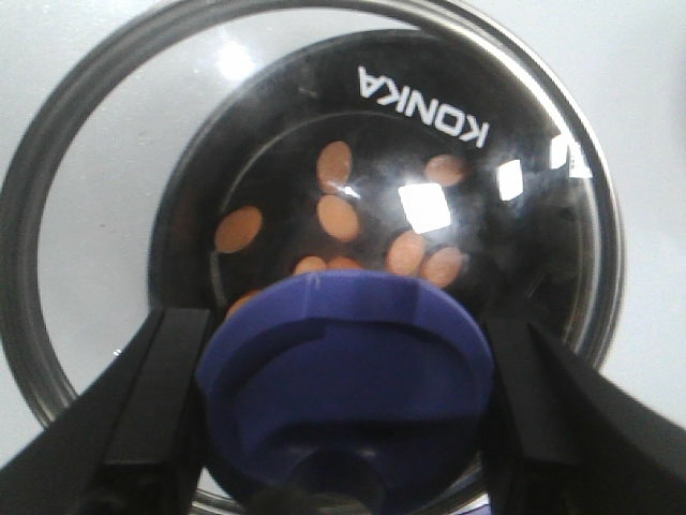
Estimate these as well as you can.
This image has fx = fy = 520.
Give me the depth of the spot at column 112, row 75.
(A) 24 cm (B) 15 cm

B

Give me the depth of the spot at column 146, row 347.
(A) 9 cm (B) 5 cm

A

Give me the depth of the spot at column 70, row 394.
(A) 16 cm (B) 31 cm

A

